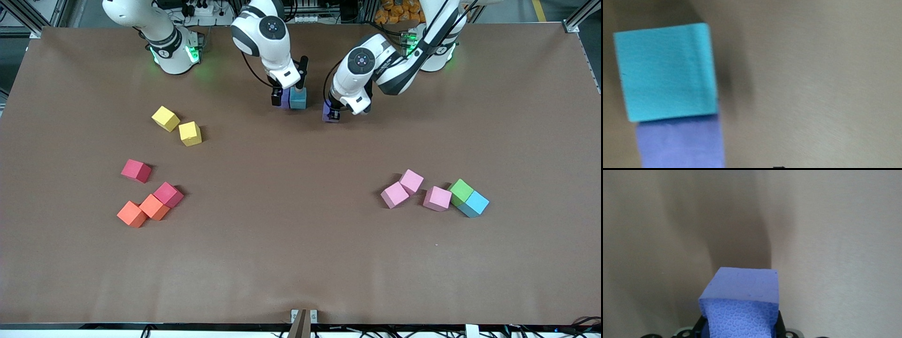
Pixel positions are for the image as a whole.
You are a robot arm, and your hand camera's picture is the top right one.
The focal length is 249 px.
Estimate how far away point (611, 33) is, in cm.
22.5
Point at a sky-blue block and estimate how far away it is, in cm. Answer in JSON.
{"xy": [667, 72], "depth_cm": 16.3}
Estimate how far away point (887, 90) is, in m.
0.21
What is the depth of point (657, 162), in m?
0.17
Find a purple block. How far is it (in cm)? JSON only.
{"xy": [681, 159], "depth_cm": 17.3}
